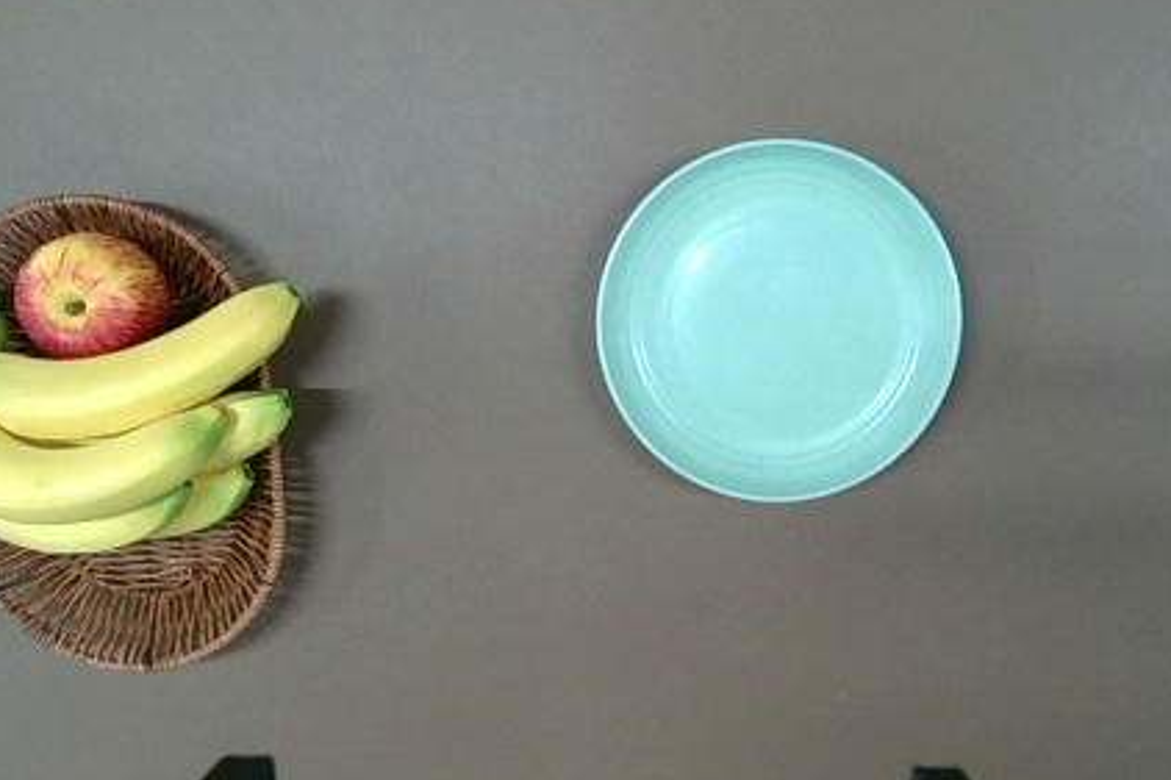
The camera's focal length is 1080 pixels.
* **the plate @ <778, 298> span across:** 8 inches
